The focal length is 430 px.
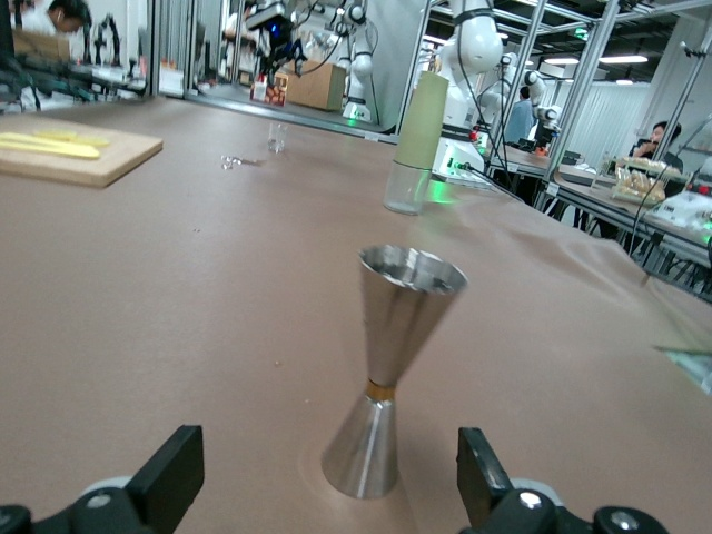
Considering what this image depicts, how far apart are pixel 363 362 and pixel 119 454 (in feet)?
0.540

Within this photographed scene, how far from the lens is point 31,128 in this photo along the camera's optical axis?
2.260 feet

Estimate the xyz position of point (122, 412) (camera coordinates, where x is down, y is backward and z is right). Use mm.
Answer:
(74, -226, -125)

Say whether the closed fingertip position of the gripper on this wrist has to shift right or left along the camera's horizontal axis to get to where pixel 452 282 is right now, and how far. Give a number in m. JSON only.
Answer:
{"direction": "right", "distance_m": 0.052}

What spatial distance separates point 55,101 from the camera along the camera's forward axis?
110.1 centimetres

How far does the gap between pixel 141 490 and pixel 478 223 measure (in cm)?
78.0

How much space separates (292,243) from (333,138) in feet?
4.122

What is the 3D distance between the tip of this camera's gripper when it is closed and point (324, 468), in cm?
6.9

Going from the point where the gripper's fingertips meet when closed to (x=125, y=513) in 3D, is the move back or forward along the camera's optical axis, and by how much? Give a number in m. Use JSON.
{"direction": "back", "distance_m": 0.066}

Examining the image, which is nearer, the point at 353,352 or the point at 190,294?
the point at 353,352

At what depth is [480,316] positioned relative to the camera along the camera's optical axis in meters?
0.435

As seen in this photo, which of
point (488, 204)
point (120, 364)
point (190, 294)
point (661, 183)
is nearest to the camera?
point (120, 364)

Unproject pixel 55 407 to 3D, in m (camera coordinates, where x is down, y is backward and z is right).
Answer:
(0.070, -0.219, -0.156)

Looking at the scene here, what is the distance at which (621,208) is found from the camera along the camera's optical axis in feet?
5.278

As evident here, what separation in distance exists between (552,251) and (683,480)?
1.634ft

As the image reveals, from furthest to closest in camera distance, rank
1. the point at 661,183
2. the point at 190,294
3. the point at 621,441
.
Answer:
the point at 661,183 → the point at 190,294 → the point at 621,441

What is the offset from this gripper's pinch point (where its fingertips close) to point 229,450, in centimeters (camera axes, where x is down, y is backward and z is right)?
(2.9, -5.4, -5.6)

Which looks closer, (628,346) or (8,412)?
(8,412)

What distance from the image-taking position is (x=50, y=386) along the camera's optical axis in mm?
231

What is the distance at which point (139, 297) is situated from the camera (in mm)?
332

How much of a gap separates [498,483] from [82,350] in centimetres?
25.6

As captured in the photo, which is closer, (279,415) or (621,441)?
(279,415)

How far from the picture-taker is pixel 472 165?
1.246 m

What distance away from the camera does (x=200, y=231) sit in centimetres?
48.3

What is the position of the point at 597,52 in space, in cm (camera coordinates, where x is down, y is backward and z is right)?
(-95.0, -185.3, 103.4)

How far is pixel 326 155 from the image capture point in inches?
48.36

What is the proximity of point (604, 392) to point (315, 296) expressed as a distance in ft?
0.840
